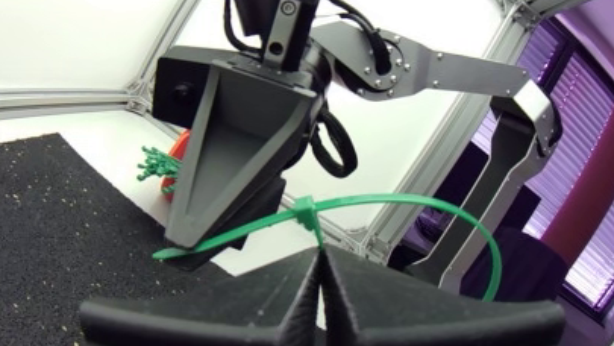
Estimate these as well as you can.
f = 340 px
**Question:** Camera-to-spot at (337, 49) range?
**Answer:** 23.4 centimeters

**Question:** i need the depth for the spot at (552, 178)
**Answer:** 229.5 centimeters

**Question:** Which has the larger distance to the camera, the spot at (179, 304) or the spot at (357, 52)?
**Answer:** the spot at (357, 52)

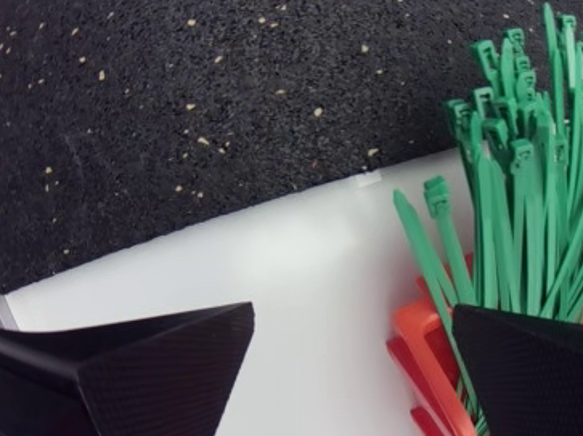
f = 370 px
**Question:** Camera-to-spot at (394, 173) range?
**Answer:** 21.2 centimeters

**Question:** i need the depth for the spot at (450, 84)
**Answer:** 19.6 centimeters

**Question:** Which has the larger distance to the camera, the red box located at (424, 367) or the spot at (57, 266)?
**Answer:** the spot at (57, 266)

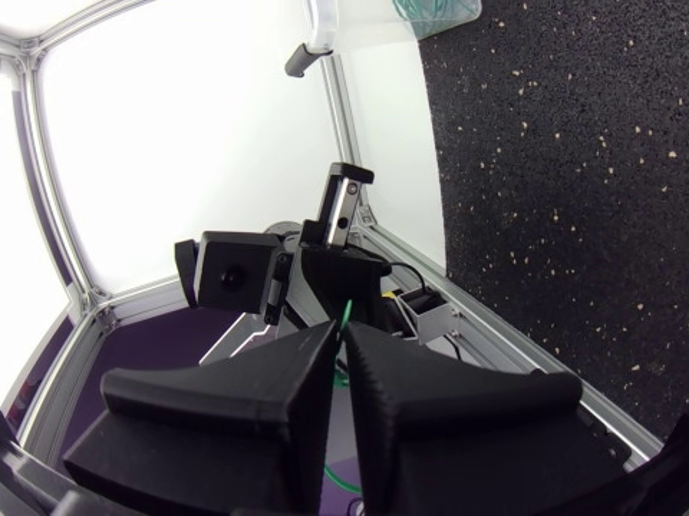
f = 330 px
**Question:** Camera-to-spot at (134, 209) range?
**Answer:** 65.8 centimeters

**Question:** i need the depth for the spot at (518, 37)
**Answer:** 20.9 centimeters

**Question:** Which has the larger distance to the camera, the spot at (517, 366) or the spot at (574, 98)?
**Answer:** the spot at (517, 366)

